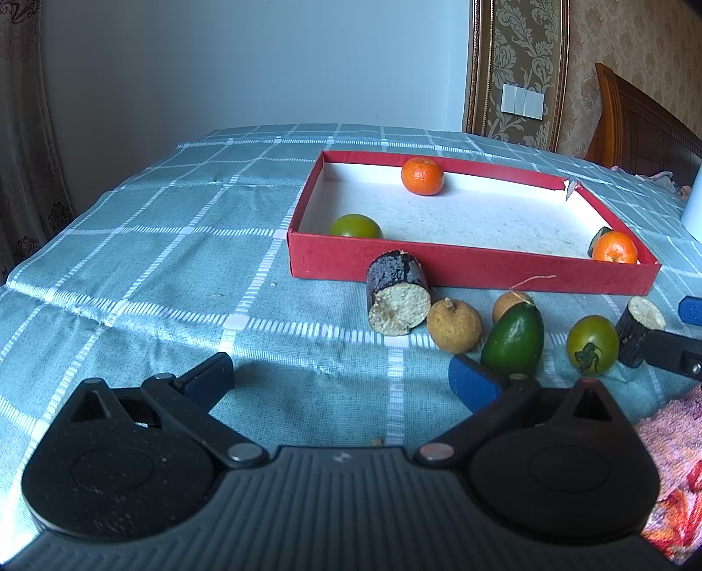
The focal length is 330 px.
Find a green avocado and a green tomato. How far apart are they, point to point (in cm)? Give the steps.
Green avocado: pixel (513, 348), depth ≈ 13.7 cm
Green tomato: pixel (352, 225), depth ≈ 20.5 cm
Gap across the image ≈ 10.0 cm
Depth gap = 20.5 - 13.7 = 6.8 cm
Distance = √(gap across the image² + depth gap²) = √(10.0² + 6.8²) = 12.1 cm
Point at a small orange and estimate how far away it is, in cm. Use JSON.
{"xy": [422, 177], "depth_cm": 30.5}
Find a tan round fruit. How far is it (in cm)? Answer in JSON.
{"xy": [454, 324], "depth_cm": 15.3}
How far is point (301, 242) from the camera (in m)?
0.192
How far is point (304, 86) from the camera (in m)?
0.758
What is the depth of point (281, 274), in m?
0.219
